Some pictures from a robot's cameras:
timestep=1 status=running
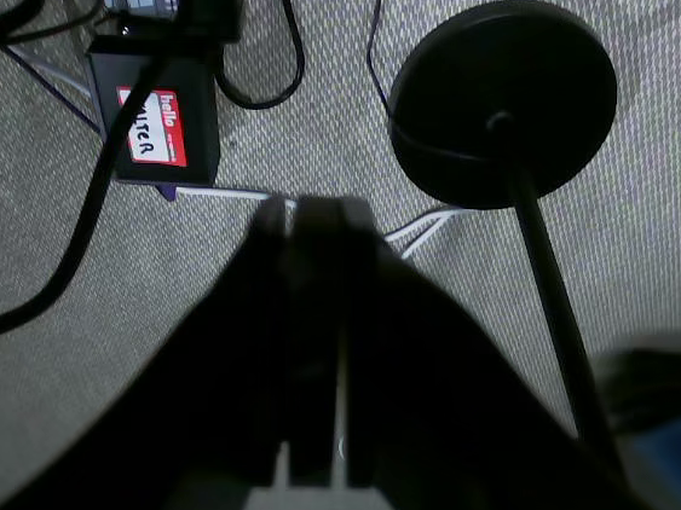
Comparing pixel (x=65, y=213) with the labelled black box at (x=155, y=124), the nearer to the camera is the labelled black box at (x=155, y=124).
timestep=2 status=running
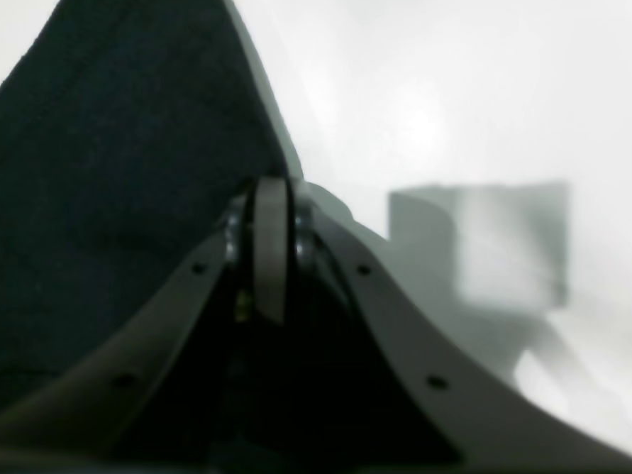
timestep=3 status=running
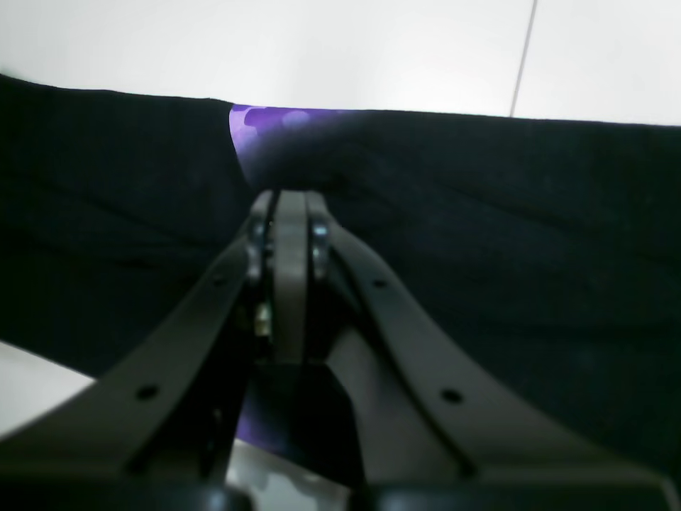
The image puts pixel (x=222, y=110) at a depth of 21.9 centimetres.
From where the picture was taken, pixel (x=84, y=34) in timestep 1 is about 65.3 centimetres away.
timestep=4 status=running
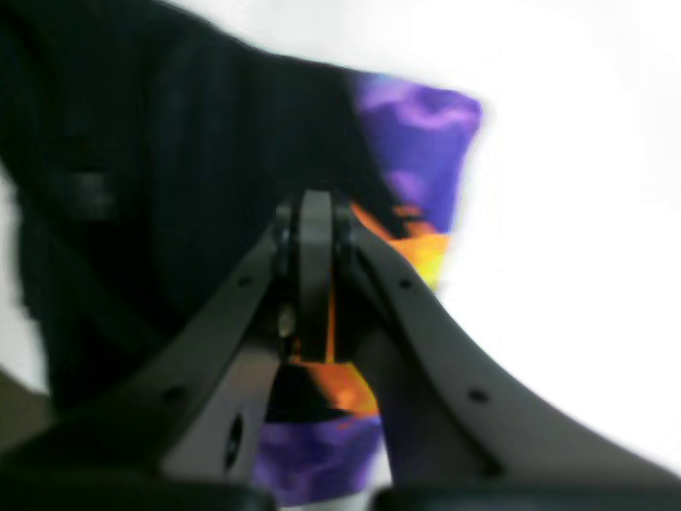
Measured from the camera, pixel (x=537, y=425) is 5.3 centimetres away.
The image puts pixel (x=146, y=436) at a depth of 4.9 centimetres.
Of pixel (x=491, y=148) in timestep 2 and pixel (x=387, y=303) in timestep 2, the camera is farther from pixel (x=491, y=148) in timestep 2.
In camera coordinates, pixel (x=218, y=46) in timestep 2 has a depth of 13.5 centimetres.
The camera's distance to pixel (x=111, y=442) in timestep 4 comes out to 4.7 centimetres.
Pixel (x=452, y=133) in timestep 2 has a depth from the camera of 13.9 centimetres.
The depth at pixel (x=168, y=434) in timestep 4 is 4.9 centimetres.
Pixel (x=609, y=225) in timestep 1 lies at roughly 83.1 centimetres from the camera.
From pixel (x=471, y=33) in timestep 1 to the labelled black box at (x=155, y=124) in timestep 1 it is 30.4 centimetres.
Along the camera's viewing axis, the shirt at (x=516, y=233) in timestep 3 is 19.4 centimetres out.
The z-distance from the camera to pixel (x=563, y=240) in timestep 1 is 84.7 centimetres.
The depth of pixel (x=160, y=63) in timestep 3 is 23.1 centimetres.
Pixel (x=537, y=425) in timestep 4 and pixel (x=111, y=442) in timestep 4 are 5.6 centimetres apart.
